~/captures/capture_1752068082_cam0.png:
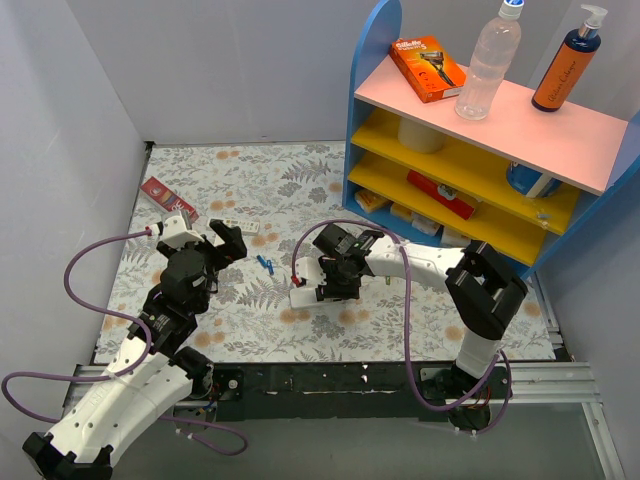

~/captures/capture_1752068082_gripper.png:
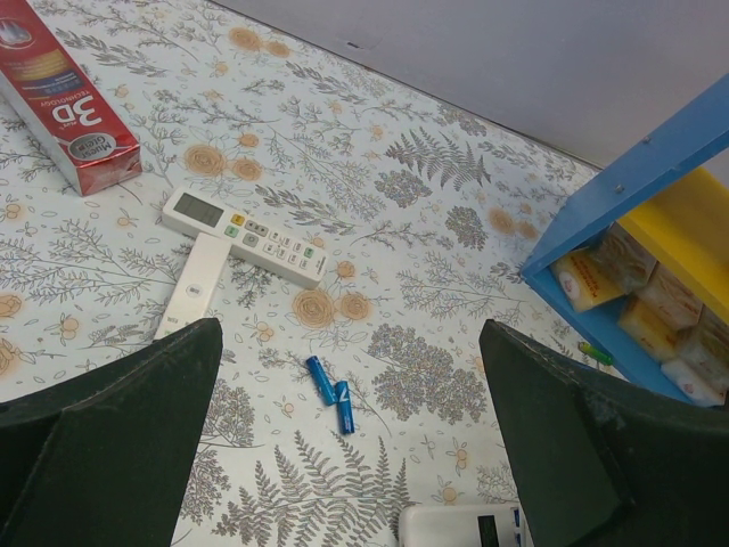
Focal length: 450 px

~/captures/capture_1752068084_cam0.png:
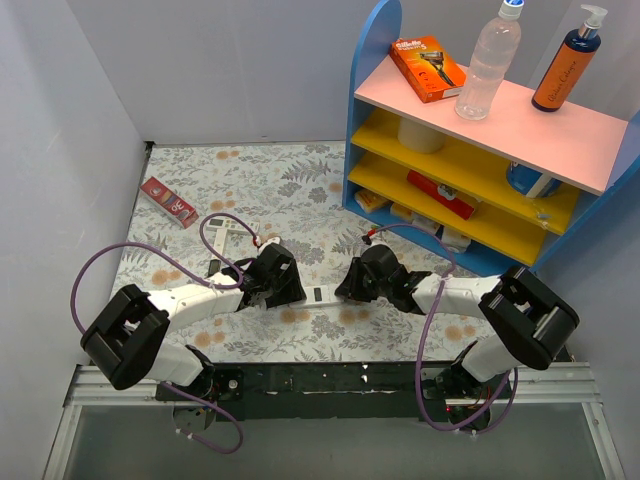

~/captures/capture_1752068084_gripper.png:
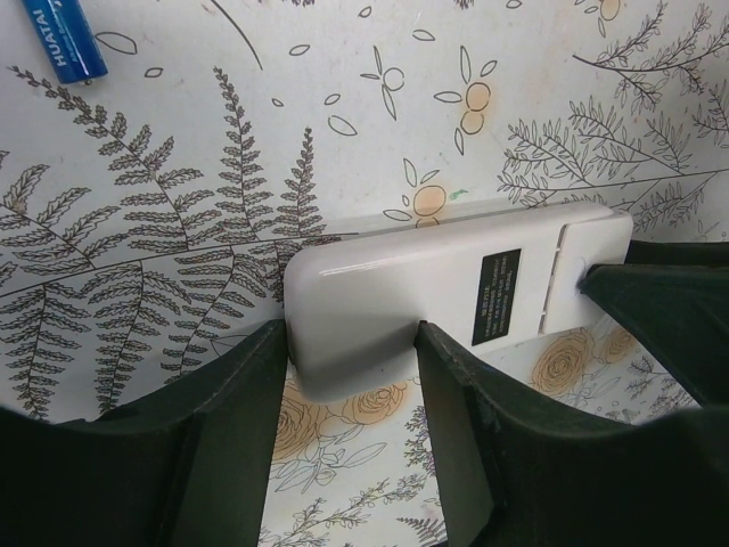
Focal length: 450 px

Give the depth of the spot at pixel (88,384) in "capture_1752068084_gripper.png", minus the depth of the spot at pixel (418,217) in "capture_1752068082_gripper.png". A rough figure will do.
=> -38 centimetres
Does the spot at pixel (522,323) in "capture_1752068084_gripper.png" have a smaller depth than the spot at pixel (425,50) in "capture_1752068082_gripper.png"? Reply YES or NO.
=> YES
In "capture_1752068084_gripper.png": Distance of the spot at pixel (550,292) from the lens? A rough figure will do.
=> 17 centimetres
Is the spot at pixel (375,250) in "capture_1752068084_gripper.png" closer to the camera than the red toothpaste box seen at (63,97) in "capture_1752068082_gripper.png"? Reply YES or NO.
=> YES
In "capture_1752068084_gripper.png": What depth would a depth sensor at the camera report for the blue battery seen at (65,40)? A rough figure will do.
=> 9 centimetres
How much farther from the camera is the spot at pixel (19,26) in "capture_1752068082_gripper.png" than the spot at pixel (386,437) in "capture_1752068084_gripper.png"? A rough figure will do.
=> 18 centimetres
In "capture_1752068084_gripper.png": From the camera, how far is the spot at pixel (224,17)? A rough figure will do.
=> 11 centimetres
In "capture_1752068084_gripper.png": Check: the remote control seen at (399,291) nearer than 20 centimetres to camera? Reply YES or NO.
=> YES
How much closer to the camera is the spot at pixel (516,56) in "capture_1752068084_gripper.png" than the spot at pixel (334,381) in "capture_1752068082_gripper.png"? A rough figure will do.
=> 24 centimetres
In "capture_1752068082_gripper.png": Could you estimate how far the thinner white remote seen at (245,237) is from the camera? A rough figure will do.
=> 39 centimetres
